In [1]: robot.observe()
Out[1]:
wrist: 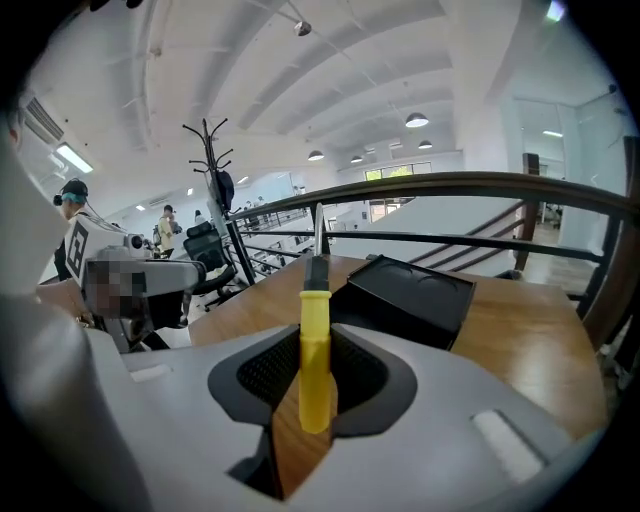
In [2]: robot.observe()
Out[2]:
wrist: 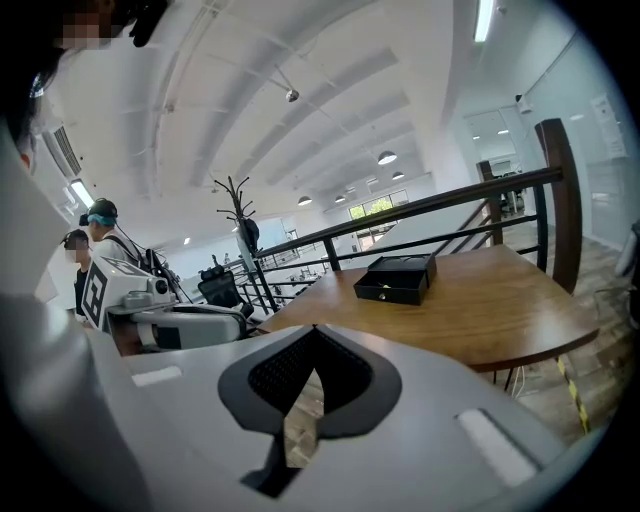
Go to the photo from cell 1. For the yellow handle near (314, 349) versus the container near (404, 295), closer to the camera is the yellow handle.
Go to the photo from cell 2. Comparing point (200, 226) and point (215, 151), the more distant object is point (200, 226).
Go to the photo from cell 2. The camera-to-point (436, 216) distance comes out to 1.81 m.
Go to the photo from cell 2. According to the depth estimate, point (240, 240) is 1.16 m from the camera.
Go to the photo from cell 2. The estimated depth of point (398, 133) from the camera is 3.57 m.
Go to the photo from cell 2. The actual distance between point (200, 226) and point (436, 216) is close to 5.63 m.
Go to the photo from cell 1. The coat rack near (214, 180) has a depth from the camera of 0.84 m.
